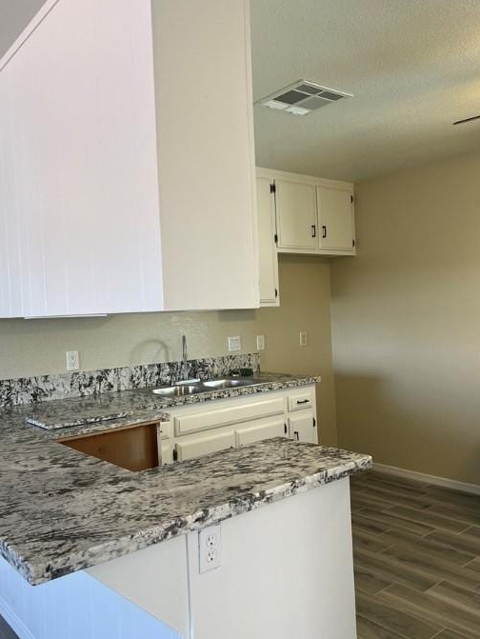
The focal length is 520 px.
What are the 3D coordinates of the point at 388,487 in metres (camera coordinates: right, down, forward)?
(1.17, 1.33, 4.13)

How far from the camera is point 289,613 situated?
1.30 metres

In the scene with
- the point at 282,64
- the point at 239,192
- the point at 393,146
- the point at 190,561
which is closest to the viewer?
the point at 190,561

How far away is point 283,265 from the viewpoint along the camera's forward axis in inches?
179

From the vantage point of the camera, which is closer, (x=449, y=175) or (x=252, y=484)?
(x=252, y=484)

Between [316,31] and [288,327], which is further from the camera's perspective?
[288,327]

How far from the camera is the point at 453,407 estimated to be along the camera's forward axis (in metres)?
4.01

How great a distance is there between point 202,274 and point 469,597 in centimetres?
222

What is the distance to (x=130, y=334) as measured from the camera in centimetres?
349

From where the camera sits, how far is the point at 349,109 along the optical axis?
2862 millimetres

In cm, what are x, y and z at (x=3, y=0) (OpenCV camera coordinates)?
(-77, -104, 173)

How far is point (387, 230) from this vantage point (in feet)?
14.6

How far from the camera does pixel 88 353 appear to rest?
10.8 feet

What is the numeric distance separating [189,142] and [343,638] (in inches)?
53.3

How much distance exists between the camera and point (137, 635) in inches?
56.8

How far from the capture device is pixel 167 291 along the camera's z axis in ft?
3.97

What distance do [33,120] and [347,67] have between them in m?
1.38

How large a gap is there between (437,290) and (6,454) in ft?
11.1

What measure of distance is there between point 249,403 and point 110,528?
2255mm

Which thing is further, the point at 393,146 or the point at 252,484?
the point at 393,146

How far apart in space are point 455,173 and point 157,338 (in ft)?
8.30

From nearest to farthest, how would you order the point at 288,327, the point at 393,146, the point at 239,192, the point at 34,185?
the point at 239,192 < the point at 34,185 < the point at 393,146 < the point at 288,327

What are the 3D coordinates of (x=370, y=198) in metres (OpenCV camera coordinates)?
(1.14, -1.05, 4.56)
